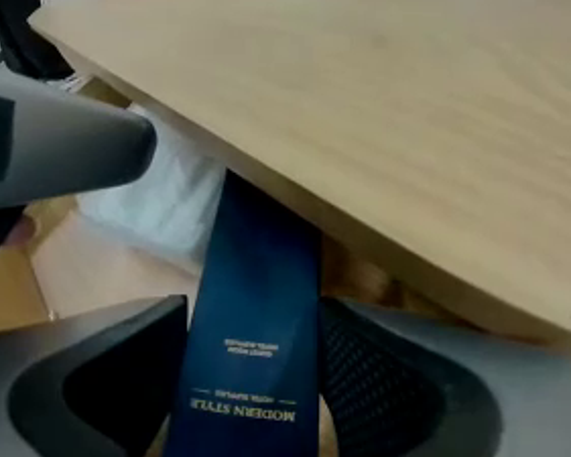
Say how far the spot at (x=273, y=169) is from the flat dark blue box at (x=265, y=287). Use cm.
I'd say 5 cm.
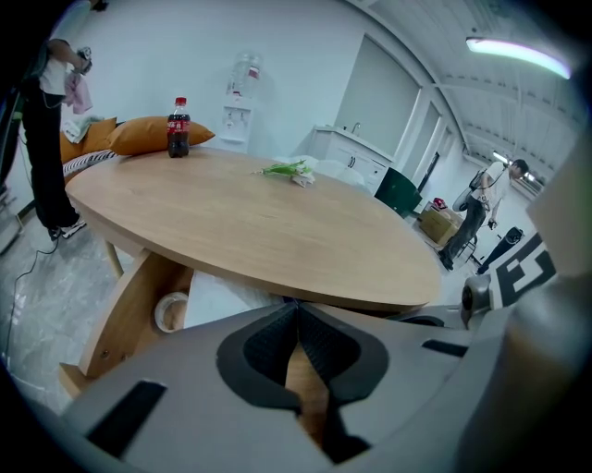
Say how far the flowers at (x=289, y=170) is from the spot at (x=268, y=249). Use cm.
I'd say 22 cm.
